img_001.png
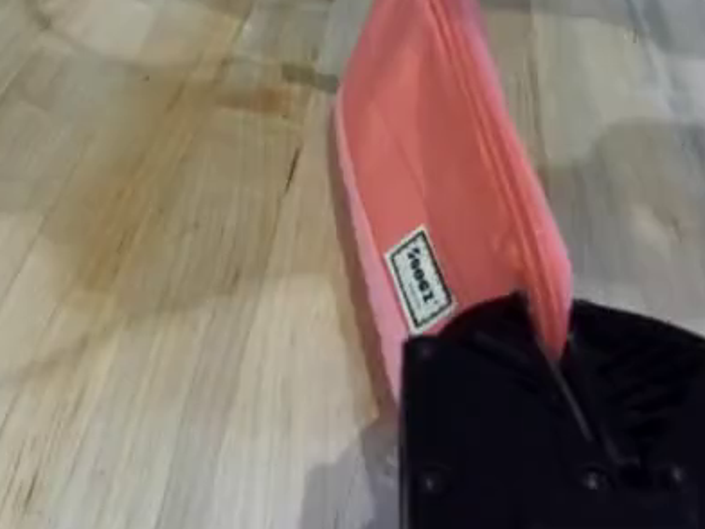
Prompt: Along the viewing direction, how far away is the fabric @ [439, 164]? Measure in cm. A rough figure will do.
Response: ~23 cm.

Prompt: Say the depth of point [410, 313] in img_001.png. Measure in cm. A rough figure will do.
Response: ~22 cm.

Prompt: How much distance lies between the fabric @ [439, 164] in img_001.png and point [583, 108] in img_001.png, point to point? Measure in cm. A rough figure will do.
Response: ~21 cm.

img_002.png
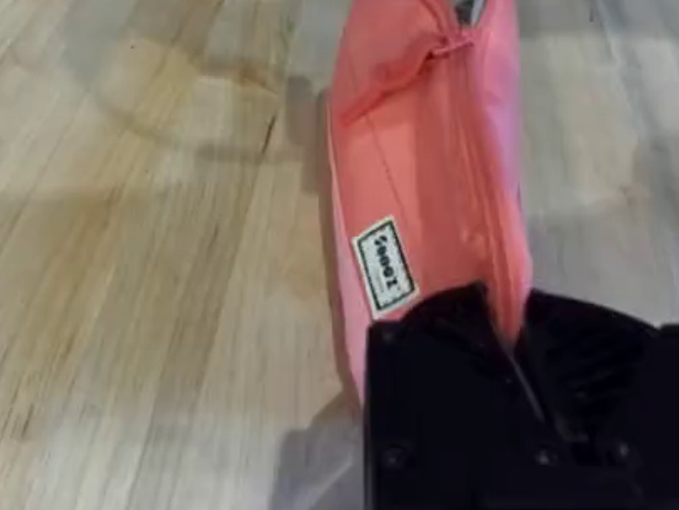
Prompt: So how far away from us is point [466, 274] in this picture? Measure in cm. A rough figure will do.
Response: ~20 cm.

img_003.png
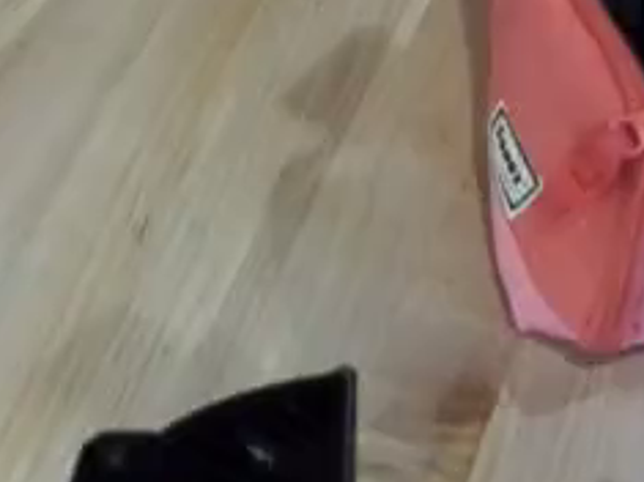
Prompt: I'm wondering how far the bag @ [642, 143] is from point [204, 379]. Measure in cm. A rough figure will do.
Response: ~17 cm.

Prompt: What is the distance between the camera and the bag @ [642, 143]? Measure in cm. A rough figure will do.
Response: ~29 cm.

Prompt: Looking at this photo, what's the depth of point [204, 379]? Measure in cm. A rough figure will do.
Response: ~36 cm.

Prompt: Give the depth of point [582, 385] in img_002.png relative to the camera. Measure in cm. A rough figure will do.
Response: ~13 cm.

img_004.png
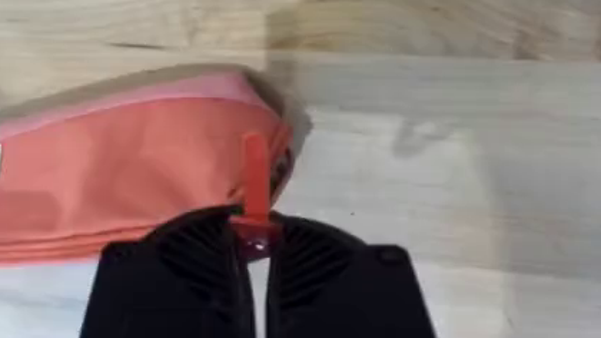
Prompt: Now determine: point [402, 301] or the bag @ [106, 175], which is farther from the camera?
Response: The bag @ [106, 175].

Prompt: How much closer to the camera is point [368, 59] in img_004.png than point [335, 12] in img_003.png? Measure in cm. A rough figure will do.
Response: 17 cm.

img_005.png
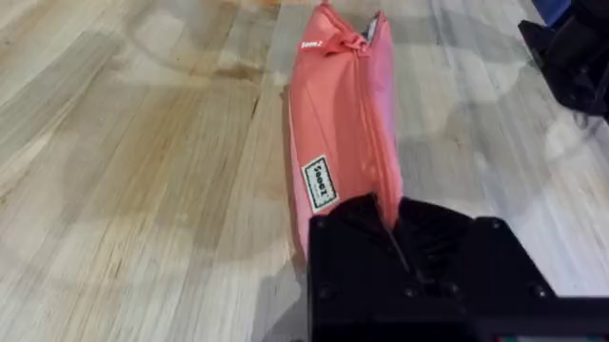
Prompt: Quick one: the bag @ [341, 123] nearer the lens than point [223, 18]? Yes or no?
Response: Yes.

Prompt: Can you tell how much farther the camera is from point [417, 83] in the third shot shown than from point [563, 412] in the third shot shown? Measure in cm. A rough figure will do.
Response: ~6 cm.

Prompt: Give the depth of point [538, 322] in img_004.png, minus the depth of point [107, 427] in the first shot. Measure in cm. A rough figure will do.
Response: 12 cm.

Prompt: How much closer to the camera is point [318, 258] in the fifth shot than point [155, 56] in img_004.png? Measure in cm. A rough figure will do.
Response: 15 cm.

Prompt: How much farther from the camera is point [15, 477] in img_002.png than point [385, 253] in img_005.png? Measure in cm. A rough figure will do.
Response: 8 cm.

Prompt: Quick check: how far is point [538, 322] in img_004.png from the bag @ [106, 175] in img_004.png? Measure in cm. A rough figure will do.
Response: ~28 cm.

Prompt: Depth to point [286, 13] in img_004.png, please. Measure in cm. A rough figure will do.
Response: ~25 cm.

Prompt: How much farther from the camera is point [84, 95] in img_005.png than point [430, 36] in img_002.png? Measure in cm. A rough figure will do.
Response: 4 cm.

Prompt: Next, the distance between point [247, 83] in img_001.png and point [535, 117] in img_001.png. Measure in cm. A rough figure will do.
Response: ~17 cm.

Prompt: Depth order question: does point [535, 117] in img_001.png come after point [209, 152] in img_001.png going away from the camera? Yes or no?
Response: Yes.

